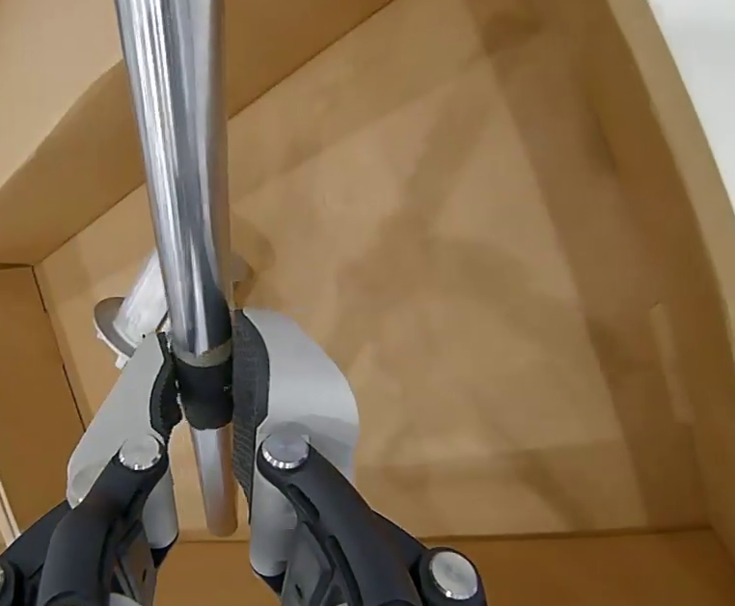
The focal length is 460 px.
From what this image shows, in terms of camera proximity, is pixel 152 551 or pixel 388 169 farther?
pixel 388 169

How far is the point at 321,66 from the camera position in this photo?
186 millimetres

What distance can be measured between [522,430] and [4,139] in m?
0.254

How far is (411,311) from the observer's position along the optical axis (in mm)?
188

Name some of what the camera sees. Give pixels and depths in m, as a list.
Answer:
- metal rod (173, 123): 0.077 m

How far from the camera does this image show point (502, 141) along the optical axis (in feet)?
0.553

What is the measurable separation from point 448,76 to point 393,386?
0.117m

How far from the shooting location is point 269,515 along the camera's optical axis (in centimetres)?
8.2

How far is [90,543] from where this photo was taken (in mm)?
61

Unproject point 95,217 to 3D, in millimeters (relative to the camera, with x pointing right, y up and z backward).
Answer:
(-156, 50, -240)

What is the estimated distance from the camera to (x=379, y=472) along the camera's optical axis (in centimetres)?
20.0

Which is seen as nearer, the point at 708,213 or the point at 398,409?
the point at 708,213

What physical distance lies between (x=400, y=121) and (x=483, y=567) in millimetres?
165

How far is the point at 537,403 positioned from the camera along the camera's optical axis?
175 mm

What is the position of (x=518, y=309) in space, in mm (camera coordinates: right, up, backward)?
(50, -3, -173)

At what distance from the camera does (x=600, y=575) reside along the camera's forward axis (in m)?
0.153

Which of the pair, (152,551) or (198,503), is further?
(198,503)
